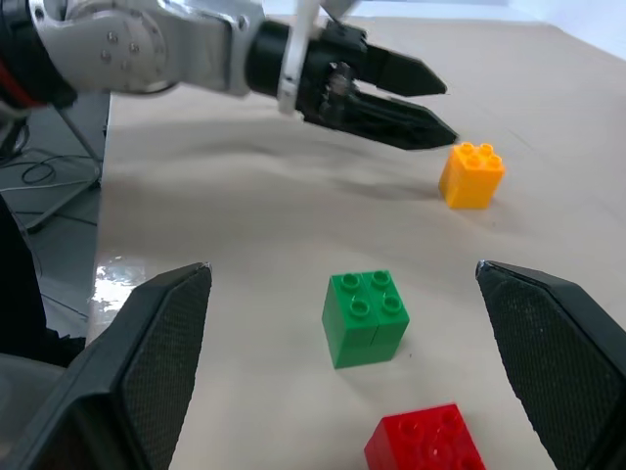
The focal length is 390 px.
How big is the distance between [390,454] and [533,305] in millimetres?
85

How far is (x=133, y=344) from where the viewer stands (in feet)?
0.201

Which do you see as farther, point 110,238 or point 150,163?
point 150,163

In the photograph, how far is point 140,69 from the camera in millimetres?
230

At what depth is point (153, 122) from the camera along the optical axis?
1.095 ft

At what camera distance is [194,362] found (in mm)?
86

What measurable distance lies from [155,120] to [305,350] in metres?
0.250

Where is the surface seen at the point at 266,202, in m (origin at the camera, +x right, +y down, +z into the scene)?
(-0.029, -0.022, 0.270)

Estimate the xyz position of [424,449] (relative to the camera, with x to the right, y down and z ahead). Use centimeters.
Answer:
(4.0, 7.4, 13.2)

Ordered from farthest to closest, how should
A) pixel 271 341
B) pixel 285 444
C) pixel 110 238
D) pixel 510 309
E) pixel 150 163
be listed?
pixel 150 163 → pixel 110 238 → pixel 271 341 → pixel 285 444 → pixel 510 309

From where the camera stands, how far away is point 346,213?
27.1 cm

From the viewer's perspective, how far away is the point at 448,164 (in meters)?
0.288

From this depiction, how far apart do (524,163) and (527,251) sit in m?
0.125

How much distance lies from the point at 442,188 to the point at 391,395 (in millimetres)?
174

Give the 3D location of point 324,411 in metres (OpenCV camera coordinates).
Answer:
(0.007, 0.080, 0.173)

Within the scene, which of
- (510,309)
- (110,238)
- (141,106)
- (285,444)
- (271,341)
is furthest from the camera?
(141,106)

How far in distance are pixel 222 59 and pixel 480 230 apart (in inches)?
8.22

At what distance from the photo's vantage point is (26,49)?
0.211m

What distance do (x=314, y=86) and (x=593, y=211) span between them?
24.6 cm

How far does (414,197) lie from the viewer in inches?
11.60

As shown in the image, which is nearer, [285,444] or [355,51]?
[285,444]

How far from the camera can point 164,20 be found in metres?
0.217

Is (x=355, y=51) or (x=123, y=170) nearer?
(x=355, y=51)
